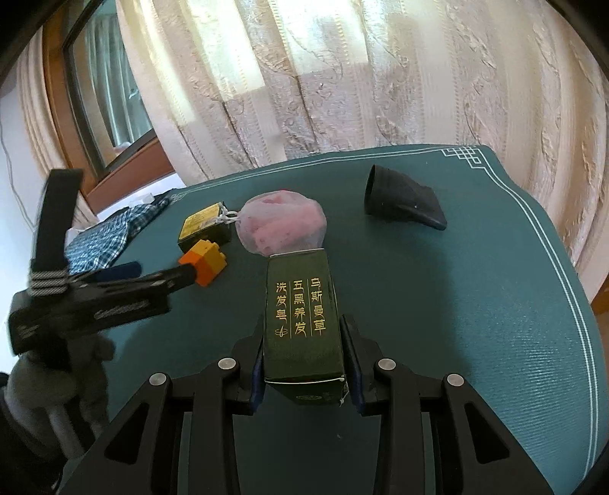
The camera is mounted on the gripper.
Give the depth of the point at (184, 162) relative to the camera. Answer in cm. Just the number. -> 51.4
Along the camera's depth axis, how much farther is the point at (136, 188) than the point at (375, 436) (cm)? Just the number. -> 53.4
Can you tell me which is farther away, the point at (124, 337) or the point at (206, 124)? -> point at (206, 124)
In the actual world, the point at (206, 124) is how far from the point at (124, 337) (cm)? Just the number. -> 44.2
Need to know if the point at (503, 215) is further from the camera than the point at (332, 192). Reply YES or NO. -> NO
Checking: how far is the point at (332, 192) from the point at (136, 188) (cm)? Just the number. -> 72.1
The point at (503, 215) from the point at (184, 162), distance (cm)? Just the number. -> 65.8
